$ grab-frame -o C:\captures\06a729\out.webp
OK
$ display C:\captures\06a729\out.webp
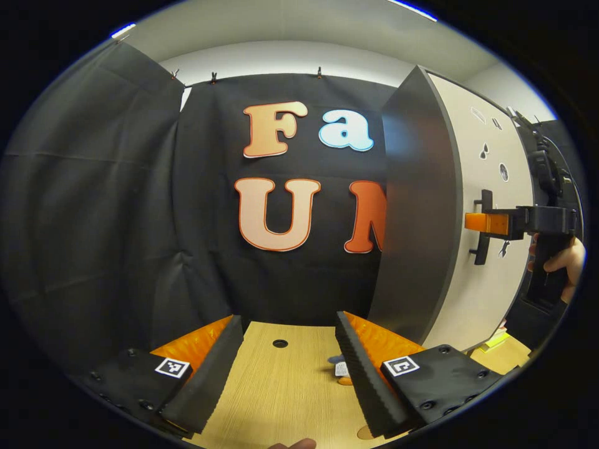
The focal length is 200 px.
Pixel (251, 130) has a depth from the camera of 762 millimeters.
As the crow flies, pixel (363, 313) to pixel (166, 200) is 989 millimeters.
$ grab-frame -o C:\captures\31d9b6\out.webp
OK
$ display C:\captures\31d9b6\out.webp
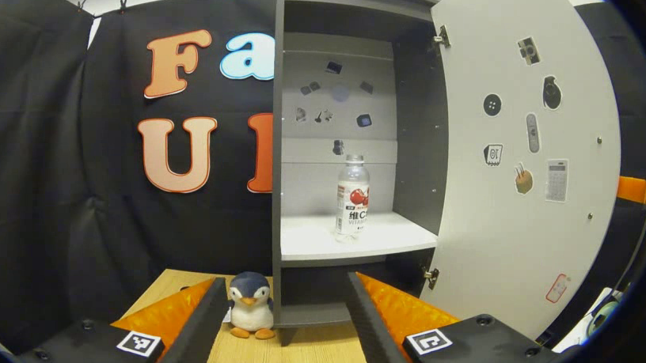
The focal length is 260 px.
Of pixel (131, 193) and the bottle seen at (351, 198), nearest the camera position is the bottle seen at (351, 198).
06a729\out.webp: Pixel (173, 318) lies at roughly 593 millimeters from the camera.
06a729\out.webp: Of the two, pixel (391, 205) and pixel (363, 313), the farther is pixel (363, 313).
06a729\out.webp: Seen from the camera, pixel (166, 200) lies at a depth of 665 millimeters.
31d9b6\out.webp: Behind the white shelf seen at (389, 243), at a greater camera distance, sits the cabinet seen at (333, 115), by 231 millimeters.
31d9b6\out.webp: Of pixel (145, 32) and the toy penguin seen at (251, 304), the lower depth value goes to the toy penguin seen at (251, 304).
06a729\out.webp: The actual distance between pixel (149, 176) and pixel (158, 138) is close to 204 millimeters.
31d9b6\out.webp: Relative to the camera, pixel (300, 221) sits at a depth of 658 millimeters.
